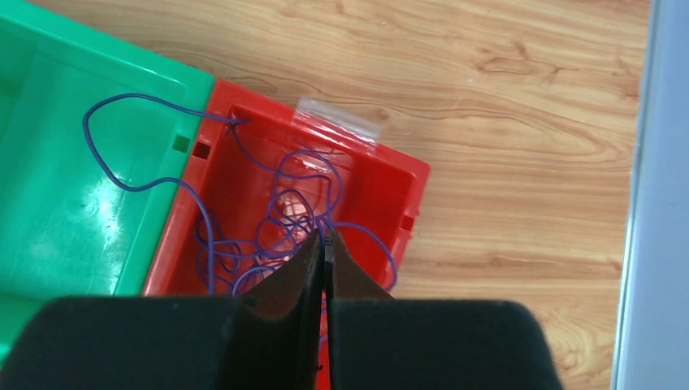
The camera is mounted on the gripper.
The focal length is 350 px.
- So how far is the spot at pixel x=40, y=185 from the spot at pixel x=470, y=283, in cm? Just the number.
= 31.5
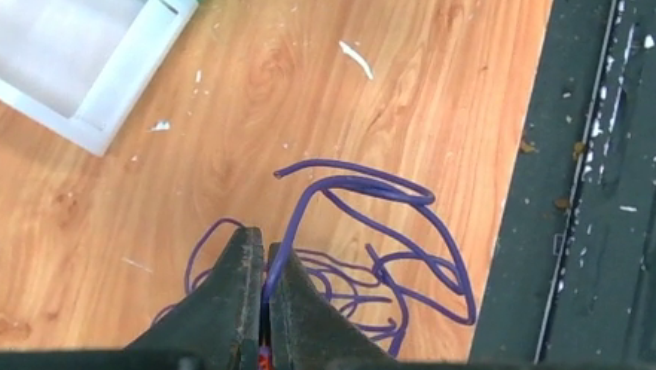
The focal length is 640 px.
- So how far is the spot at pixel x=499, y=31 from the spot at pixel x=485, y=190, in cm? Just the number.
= 10.3
